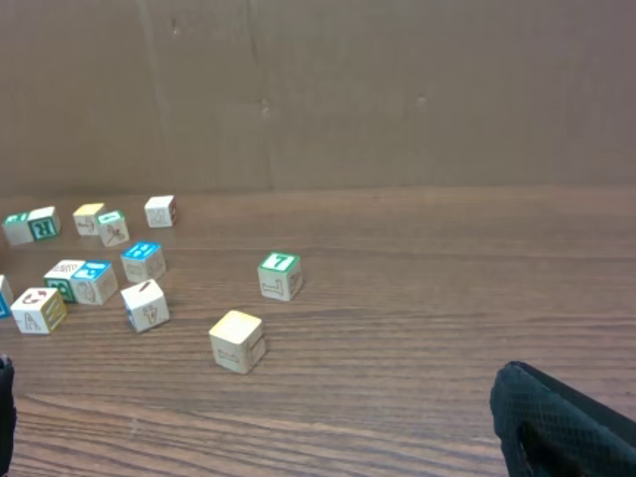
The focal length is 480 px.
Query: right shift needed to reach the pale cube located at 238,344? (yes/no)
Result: No
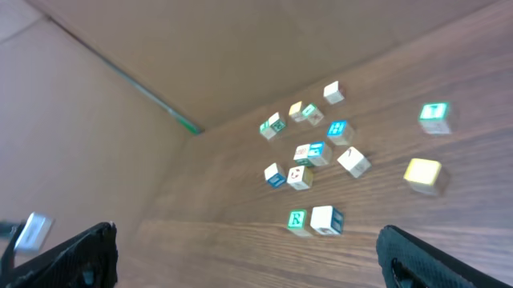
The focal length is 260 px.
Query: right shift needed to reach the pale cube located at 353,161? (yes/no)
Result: Yes
